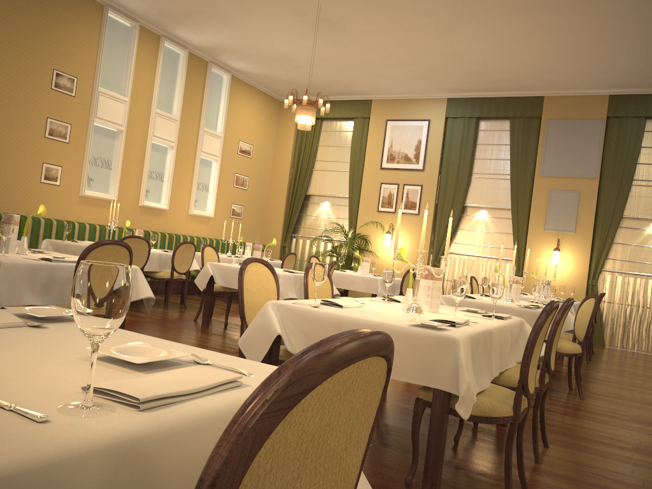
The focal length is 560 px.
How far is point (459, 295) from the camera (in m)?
3.032
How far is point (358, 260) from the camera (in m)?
9.090
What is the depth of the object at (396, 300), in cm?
402.4
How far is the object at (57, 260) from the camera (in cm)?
382.6
